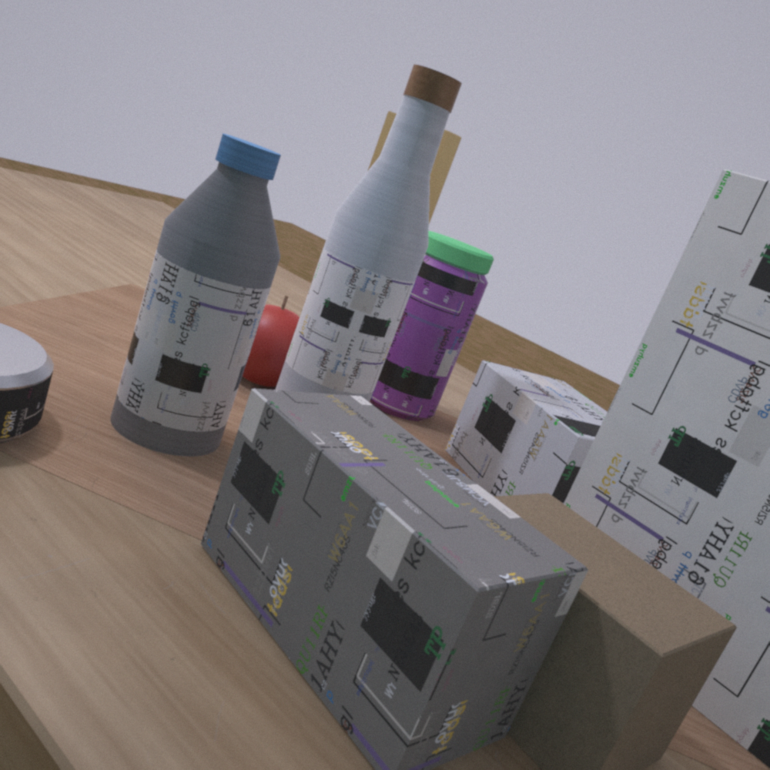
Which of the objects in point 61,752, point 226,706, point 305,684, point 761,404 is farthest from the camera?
point 761,404

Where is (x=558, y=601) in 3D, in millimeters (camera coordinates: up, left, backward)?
(-73, -58, -255)

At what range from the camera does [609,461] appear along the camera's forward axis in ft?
1.25

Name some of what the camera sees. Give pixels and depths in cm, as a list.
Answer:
- jar (432, 328): 55.9 cm
- bottle (201, 307): 37.0 cm

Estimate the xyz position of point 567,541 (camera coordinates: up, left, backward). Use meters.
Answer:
(-0.062, -0.072, -0.300)

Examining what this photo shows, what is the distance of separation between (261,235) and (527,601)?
223 millimetres

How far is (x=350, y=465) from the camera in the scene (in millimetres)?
268

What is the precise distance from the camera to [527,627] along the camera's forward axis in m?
0.25

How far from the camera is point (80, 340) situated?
499 millimetres

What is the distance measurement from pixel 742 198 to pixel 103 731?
33.0cm

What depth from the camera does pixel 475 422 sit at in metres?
0.53

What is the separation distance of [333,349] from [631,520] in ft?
0.64

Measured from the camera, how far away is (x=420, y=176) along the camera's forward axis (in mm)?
440

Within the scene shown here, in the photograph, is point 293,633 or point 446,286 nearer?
point 293,633

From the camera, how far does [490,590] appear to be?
0.22 metres

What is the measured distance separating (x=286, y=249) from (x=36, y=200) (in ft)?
14.38

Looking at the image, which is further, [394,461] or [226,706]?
[394,461]

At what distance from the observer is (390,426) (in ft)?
1.06
